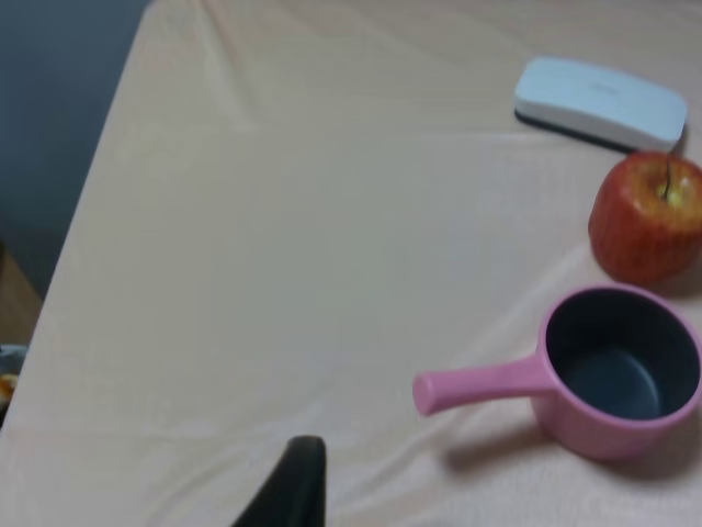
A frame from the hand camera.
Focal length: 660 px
**Question:** What's the distance between the apple near x=647, y=217 and the saucepan near x=620, y=374?
**Answer:** 94 millimetres.

**Question:** How far into the scene is pixel x=340, y=159, counting from the camera?
**Answer:** 508 millimetres.

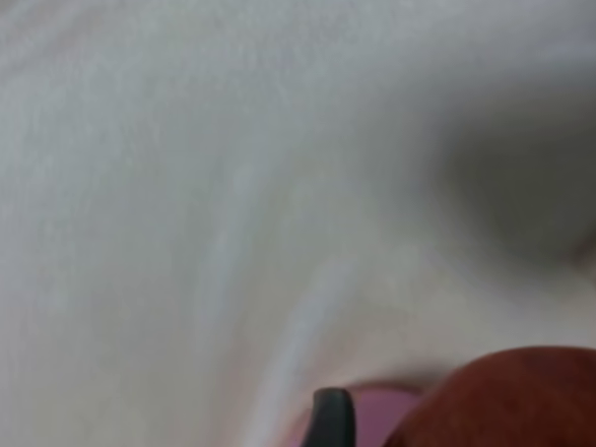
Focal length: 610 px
**Question:** What's the distance between pixel x=57, y=254 and pixel x=10, y=320?
**Answer:** 35 millimetres.

**Question:** How far into the scene is pixel x=39, y=164, counting from the camera?
**Answer:** 213 millimetres.

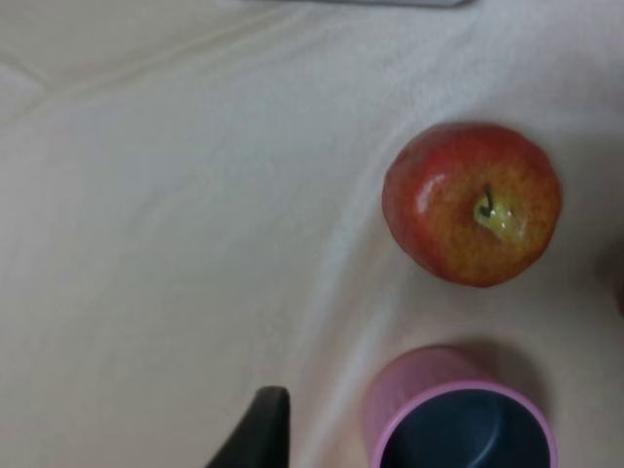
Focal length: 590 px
**Question:** What's the distance between the apple near x=472, y=203 and pixel x=488, y=136?
**Answer:** 28 millimetres.

**Question:** How far into the scene is the apple near x=472, y=203, counting from the camera?
**Answer:** 248 millimetres.

